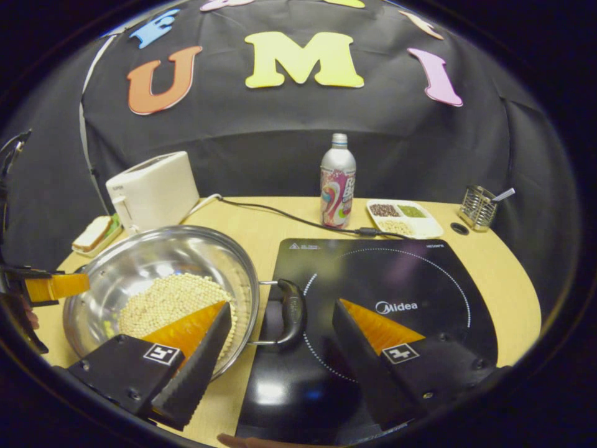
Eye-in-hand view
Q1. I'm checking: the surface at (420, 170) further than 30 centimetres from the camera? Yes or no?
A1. Yes

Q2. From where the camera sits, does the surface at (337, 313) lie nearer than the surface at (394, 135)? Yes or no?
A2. Yes

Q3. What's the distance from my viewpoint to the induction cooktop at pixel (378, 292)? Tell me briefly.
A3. The camera is 19.8 centimetres from the induction cooktop at pixel (378, 292).

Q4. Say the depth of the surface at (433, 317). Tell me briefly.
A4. About 15.4 centimetres from the camera.

